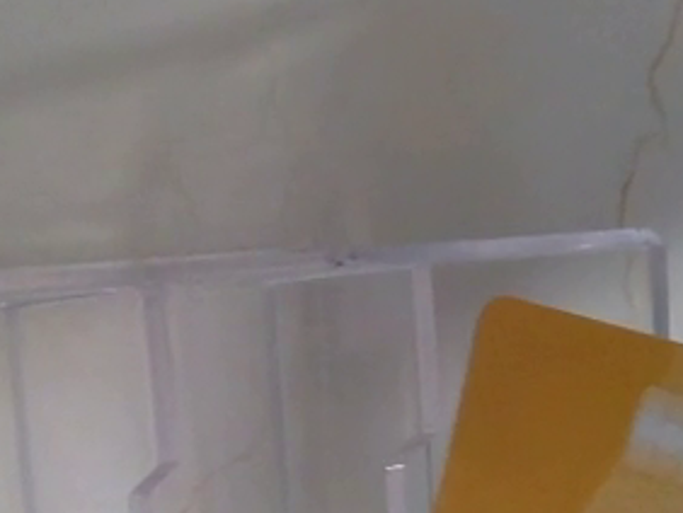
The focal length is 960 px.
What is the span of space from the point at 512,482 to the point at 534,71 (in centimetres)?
10.0

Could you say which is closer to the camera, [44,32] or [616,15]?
[44,32]

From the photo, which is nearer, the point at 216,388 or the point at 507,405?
the point at 507,405

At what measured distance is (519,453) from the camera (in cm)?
13.0

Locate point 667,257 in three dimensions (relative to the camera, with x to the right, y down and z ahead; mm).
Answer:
(71, 1, 217)

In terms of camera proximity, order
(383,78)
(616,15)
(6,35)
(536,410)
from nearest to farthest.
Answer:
(536,410), (6,35), (383,78), (616,15)

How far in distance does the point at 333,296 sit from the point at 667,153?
8.8 centimetres

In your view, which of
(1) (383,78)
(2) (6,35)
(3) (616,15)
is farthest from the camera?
(3) (616,15)

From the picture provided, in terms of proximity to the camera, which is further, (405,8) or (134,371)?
(405,8)

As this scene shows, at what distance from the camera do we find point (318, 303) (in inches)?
6.95

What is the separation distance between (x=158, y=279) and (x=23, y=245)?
0.023m

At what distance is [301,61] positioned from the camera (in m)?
0.178

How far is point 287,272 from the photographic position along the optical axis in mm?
174

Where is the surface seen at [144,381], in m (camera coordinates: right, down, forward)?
(-0.034, 0.021, 0.160)

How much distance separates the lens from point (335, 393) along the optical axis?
17.7 cm

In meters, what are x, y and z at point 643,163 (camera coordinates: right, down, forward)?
(0.064, -0.019, 0.215)

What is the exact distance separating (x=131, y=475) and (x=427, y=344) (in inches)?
2.48

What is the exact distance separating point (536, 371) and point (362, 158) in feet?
0.219

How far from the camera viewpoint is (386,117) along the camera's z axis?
0.608 feet

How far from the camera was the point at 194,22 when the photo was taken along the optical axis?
0.168 metres

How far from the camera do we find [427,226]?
18.9cm

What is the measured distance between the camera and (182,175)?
16.6 cm
